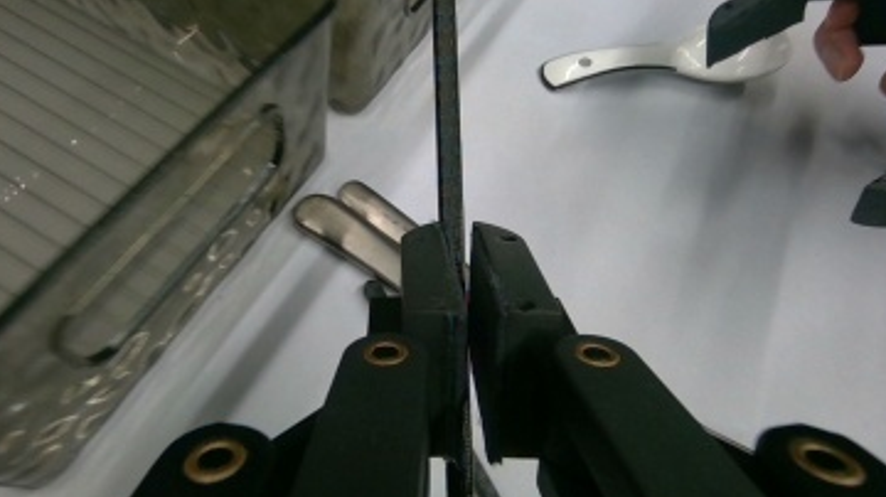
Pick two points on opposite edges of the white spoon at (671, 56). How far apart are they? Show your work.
True size ≈ 12.0 cm
Edges: (551, 60), (788, 53)
Size in pixels = √((788 − 551)² + (60 − 53)²) = 237 px
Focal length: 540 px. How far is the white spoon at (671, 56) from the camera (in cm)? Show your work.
Depth = focal length × true size / size in pixels = 540 × 12.0 / 237 = 27.3 cm
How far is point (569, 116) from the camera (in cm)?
25.4
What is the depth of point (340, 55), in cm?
20.4
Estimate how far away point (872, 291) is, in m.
0.231
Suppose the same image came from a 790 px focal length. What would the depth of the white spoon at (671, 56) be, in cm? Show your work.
Depth = focal length × true size / size in pixels = 790 × 12.0 / 237 = 40.0 cm
